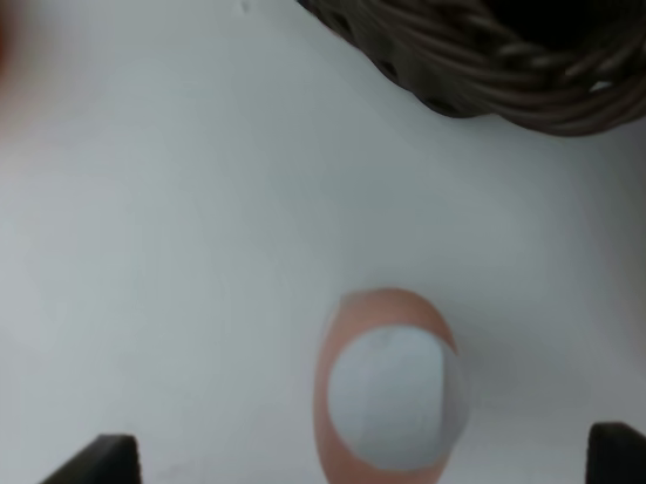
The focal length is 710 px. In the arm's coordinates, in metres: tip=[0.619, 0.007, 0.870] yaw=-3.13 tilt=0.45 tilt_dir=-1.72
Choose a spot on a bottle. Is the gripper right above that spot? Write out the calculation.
Bottle: pixel (388, 406)
Where the gripper would land: (335, 427)
Error right in the image ≈ 0.012 m
Error up in the image ≈ 0.005 m
Image right, in the arm's axes = (cos(yaw), sin(yaw)) = (cos(-3.13), sin(-3.13)) = (-1.000, -0.012)
Image up, in the arm's axes = (-sin(yaw), cos(yaw)) = (0.012, -1.000)
Move = error right × image right + error up × image up = 0.012 × (-1.000, -0.012) + 0.005 × (0.012, -1.000) = (-0.012, -0.005) m
Target = tip + move = (0.619, 0.007) + (-0.012, -0.005) = (0.607, 0.002) m
Distance to move = √((-0.012)² + (-0.005)²) = 0.013 m
Lined up (within 0.02 m)? 0.013 < 0.02, so yes
